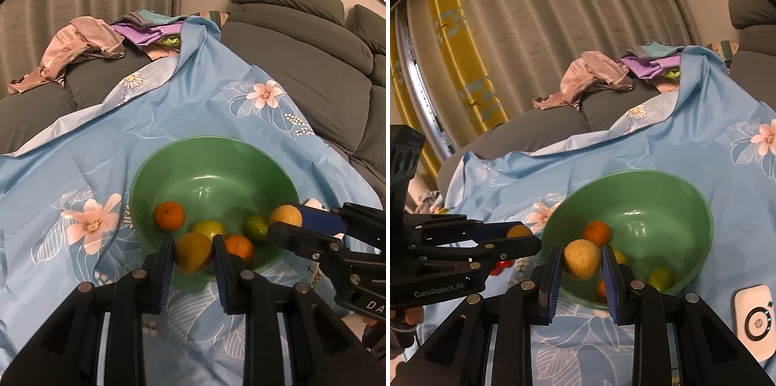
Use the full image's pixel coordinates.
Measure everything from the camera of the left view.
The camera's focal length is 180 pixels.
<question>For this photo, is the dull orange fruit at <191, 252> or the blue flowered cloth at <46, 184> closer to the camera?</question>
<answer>The dull orange fruit.</answer>
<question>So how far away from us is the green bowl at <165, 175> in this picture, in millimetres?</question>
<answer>262 mm.</answer>
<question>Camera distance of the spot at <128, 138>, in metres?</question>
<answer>0.342 m.</answer>
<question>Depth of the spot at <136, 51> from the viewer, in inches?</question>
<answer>16.9 in.</answer>
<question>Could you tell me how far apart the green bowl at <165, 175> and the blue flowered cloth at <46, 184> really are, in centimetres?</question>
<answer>27.6 cm.</answer>
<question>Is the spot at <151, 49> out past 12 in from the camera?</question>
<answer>Yep.</answer>
